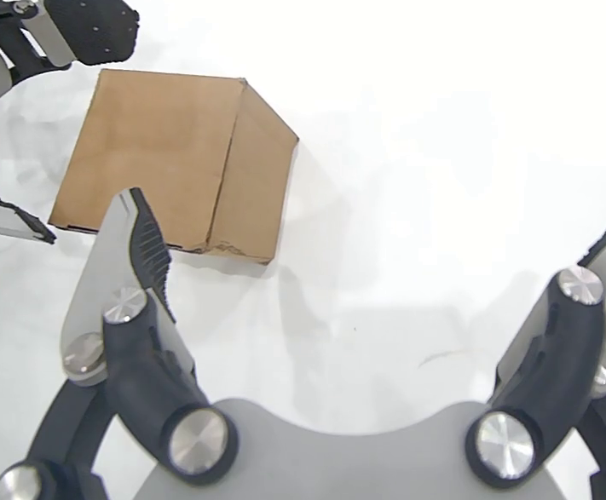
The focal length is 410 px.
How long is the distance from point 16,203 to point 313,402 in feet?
0.825

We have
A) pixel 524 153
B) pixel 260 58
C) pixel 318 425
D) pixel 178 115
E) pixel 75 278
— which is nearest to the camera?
pixel 178 115

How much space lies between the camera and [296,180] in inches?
10.20

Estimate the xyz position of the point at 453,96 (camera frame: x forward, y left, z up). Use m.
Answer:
(0.232, -0.092, 0.094)

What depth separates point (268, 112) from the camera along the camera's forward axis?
211mm

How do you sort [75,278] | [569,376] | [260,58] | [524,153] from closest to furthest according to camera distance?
[569,376] < [524,153] < [260,58] < [75,278]

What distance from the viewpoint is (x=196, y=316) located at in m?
0.271

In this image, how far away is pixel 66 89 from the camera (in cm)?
31.7

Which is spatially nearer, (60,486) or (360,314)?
(60,486)

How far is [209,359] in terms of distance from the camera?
0.267 m

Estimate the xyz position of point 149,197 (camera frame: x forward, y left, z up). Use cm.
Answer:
(19.3, 6.8, 2.4)

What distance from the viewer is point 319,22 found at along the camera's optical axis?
0.861 ft

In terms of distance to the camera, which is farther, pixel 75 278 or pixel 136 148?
pixel 75 278

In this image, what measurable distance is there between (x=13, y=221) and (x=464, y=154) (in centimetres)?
22.5

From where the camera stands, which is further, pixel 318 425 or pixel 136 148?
pixel 318 425

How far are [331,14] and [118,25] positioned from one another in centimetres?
13.3

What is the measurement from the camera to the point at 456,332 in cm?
22.5

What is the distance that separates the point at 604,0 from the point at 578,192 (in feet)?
0.434

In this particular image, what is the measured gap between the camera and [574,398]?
2.59 inches

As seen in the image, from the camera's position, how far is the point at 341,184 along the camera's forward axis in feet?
0.821

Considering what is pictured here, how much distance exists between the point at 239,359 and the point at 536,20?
280 millimetres

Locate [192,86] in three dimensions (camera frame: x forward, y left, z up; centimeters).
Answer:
(19.1, 5.3, 7.6)

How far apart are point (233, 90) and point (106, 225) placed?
100 millimetres
